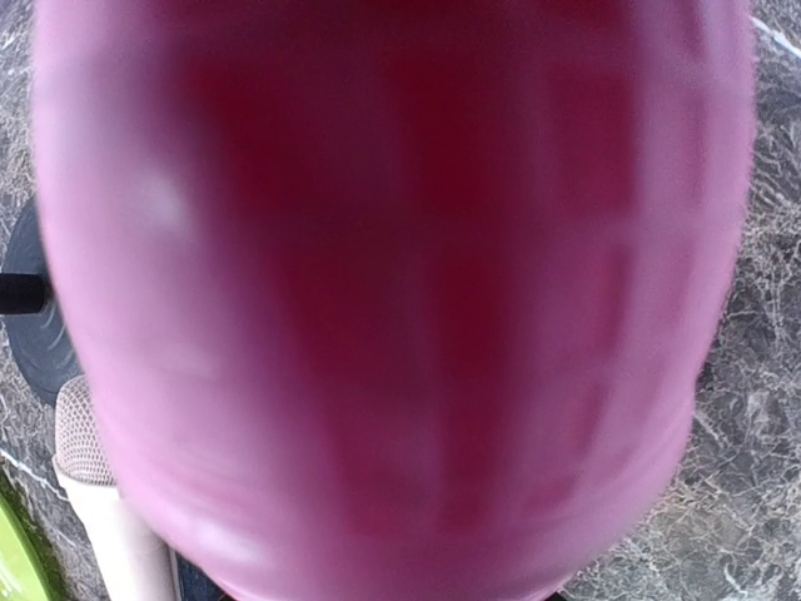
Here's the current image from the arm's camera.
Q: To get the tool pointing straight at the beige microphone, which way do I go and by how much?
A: Left: 9.4 cm, down: 4.9 cm.
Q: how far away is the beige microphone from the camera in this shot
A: 11.8 cm.
